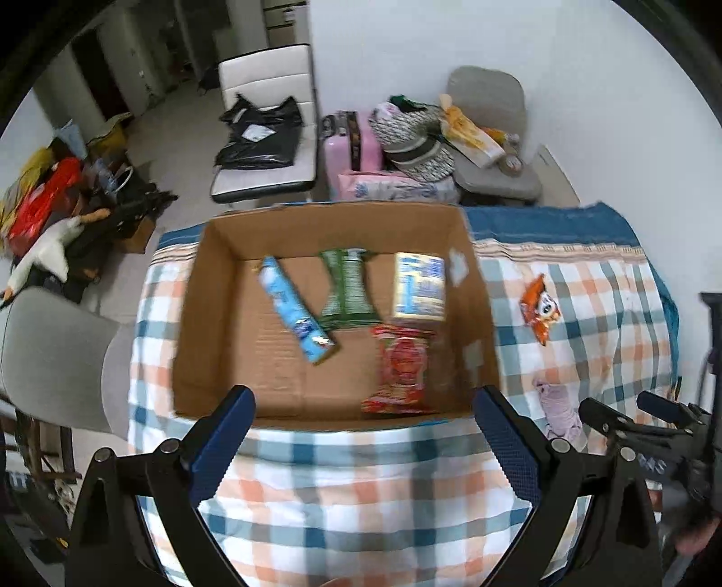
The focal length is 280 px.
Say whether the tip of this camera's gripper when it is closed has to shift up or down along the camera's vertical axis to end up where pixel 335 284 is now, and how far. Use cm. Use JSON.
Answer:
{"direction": "up", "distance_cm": 6.1}

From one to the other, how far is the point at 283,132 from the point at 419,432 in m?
1.110

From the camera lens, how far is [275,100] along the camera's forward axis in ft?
2.865

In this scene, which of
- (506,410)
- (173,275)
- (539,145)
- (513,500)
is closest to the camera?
(506,410)

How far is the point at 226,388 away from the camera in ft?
1.054

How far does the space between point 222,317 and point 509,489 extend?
45.7cm

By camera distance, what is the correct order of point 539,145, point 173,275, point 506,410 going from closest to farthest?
1. point 506,410
2. point 173,275
3. point 539,145

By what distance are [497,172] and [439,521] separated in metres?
1.121

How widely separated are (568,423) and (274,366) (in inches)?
15.82

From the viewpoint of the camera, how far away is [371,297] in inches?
14.73

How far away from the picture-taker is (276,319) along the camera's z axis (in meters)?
0.361

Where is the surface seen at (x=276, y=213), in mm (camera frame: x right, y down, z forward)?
(-106, -114, 316)

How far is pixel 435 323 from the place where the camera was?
0.321m

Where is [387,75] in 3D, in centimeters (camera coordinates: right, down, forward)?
(10.1, -93.9, 83.5)

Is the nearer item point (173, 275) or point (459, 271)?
point (459, 271)

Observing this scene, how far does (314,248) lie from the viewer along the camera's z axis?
1.256 ft

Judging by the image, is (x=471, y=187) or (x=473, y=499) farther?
(x=471, y=187)

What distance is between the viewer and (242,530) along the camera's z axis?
0.792 ft

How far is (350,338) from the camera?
0.353 m

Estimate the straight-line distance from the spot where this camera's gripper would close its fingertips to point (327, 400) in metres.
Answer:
0.211

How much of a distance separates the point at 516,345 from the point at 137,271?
1.790 metres

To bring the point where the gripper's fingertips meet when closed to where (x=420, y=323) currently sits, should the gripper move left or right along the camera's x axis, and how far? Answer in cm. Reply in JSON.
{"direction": "right", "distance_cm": 6.9}

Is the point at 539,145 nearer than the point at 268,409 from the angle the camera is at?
No

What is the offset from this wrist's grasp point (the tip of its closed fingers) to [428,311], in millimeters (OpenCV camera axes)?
(76, -29, 188)

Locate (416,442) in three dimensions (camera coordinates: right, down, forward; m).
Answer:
(0.063, 0.162, 0.296)

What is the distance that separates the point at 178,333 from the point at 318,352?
0.169m

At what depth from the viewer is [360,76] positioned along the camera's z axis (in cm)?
84.1
